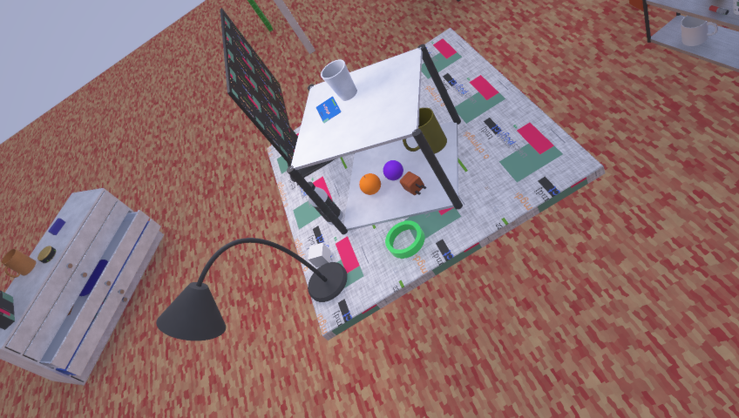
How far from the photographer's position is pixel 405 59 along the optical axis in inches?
52.93

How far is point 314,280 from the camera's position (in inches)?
54.90

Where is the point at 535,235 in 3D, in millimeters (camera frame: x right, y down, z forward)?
(613, 98, 1967)

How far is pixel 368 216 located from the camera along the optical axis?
1458 millimetres

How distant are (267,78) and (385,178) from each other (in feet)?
1.82

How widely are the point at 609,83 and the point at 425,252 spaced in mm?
1431

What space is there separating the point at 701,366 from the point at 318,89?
4.284 ft

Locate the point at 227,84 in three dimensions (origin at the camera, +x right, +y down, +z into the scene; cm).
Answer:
(-34.9, -30.6, 131.2)

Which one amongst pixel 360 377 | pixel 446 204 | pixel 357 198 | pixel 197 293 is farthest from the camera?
pixel 360 377

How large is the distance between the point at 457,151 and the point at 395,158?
0.19 m

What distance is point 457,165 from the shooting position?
1.42 m

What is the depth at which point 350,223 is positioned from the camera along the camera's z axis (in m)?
1.47

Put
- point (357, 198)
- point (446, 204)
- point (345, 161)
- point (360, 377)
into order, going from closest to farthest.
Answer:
point (446, 204)
point (357, 198)
point (345, 161)
point (360, 377)

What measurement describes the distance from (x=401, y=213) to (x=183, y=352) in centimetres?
155.0

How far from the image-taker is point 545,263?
6.169 feet

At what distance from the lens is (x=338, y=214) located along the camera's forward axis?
1.50 meters

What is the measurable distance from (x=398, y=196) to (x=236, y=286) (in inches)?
54.35

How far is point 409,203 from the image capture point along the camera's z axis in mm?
1417

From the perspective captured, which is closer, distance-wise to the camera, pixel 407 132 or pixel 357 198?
pixel 407 132

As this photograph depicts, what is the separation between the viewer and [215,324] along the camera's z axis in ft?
3.69

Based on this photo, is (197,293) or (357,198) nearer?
(197,293)

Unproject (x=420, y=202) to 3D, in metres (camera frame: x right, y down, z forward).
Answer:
(0.134, -0.017, 1.400)

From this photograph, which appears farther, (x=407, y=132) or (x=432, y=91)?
(x=432, y=91)
